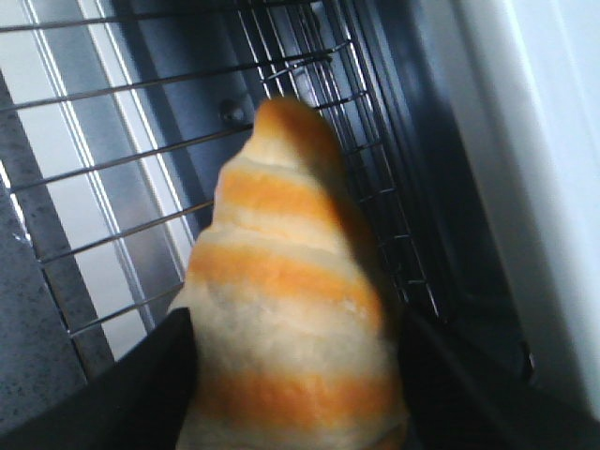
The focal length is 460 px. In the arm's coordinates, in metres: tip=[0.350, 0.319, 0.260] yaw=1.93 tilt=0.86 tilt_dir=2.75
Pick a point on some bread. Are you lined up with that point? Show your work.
Bread: pixel (282, 281)
Spot straight below the gripper: (306, 339)
Offset right in the picture ~ -0.015 m
Offset up in the picture ~ 0.013 m
Picture right, in the arm's axes = (cos(yaw), sin(yaw)) = (cos(1.93), sin(1.93)) = (-0.352, 0.936)
Picture up, in the arm's axes = (-sin(yaw), cos(yaw)) = (-0.936, -0.352)
Move = offset right * picture right + offset up * picture up = -0.015 * (-0.352, 0.936) + 0.013 * (-0.936, -0.352) = (-0.007, -0.019) m
New position = tip + move = (0.350, 0.319) + (-0.007, -0.019) = (0.343, 0.300) m
Distance to move = sqrt((-0.007)**2 + (-0.019)**2) = 0.02025 m
Lined up (within 0.02 m)? 0.02025 >= 0.02, so no
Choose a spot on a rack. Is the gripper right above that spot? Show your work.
Rack: pixel (123, 159)
Spot straight below the gripper: (306, 339)
Offset right in the picture ~ -0.019 m
Offset up in the picture ~ 0.075 m
Picture right, in the arm's axes = (cos(yaw), sin(yaw)) = (cos(1.93), sin(1.93)) = (-0.352, 0.936)
Picture up, in the arm's axes = (-sin(yaw), cos(yaw)) = (-0.936, -0.352)
Move = offset right * picture right + offset up * picture up = -0.019 * (-0.352, 0.936) + 0.075 * (-0.936, -0.352) = (-0.064, -0.044) m
New position = tip + move = (0.350, 0.319) + (-0.064, -0.044) = (0.286, 0.275) m
Distance to move = sqrt((-0.064)**2 + (-0.044)**2) = 0.078 m
Lined up (within 0.02 m)? 0.078 >= 0.02, so no
